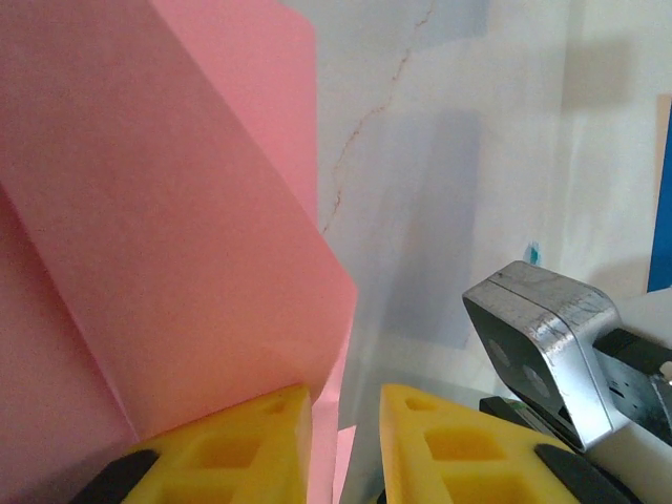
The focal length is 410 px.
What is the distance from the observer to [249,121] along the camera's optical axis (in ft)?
0.277

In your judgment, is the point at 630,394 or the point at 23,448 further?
the point at 630,394

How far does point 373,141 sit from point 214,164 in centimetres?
6.4

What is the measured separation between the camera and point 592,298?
10.2 cm

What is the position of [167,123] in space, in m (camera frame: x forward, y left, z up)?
(0.069, 0.028, 0.021)

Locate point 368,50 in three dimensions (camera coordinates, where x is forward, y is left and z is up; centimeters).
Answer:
(12.1, -0.9, 5.9)

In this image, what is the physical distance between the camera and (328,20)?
103 millimetres

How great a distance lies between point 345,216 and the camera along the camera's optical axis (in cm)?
11.9

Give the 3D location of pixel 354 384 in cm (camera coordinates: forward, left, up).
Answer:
(13.3, -0.6, -4.3)

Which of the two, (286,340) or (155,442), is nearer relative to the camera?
(155,442)

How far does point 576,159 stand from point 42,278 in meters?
0.692

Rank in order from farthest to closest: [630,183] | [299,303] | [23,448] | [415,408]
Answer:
[630,183]
[299,303]
[415,408]
[23,448]

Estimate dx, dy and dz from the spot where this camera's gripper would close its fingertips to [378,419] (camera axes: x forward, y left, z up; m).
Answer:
(0.057, -0.014, -0.027)

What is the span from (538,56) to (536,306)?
0.347 m

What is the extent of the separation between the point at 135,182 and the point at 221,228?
0.018 m

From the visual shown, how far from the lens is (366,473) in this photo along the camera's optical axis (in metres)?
0.147

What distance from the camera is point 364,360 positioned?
5.43 inches

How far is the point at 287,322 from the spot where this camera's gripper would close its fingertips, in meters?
0.023

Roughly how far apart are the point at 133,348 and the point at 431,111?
0.143 meters

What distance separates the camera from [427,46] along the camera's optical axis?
158 mm

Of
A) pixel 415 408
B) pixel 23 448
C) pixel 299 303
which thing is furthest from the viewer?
pixel 299 303

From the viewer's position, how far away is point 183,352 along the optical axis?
0.073 meters

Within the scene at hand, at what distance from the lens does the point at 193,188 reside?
0.074 m

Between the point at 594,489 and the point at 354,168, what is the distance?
3.61 inches

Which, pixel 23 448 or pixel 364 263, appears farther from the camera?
pixel 364 263

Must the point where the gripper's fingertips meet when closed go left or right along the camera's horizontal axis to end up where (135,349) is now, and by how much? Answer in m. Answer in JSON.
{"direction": "left", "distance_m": 0.034}

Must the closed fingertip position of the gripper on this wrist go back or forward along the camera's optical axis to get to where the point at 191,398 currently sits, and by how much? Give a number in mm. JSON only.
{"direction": "back", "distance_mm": 18}
